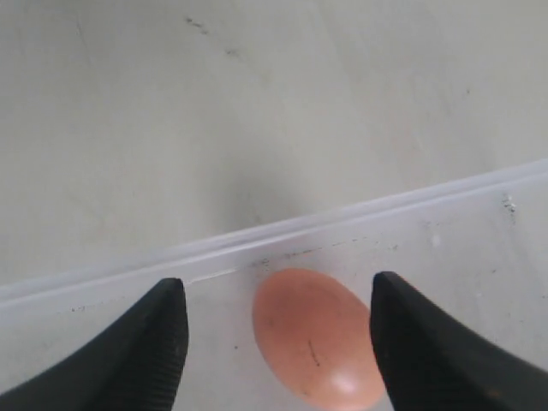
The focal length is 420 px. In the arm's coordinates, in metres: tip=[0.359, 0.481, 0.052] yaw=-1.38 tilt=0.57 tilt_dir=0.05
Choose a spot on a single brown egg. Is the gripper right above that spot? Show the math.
Single brown egg: at (315, 337)
Spot straight below the gripper: (265, 300)
Error right in the picture: about 0.016 m
Error up in the picture: about -0.011 m
Picture right, in the arm's axes = (cos(yaw), sin(yaw)) = (cos(-1.38), sin(-1.38)) = (0.190, -0.982)
Picture up, in the arm's axes = (-sin(yaw), cos(yaw)) = (0.982, 0.190)
Move = error right * picture right + error up * picture up = 0.016 * (0.190, -0.982) + (-0.011) * (0.982, 0.190) = (-0.008, -0.018) m
Target = tip + move = (0.359, 0.481) + (-0.008, -0.018) = (0.351, 0.463) m
Length of the move = sqrt((-0.008)^2 + (-0.018)^2) = 0.01970 m
Lined up (within 0.02 m)? 0.01970 < 0.02, so yes
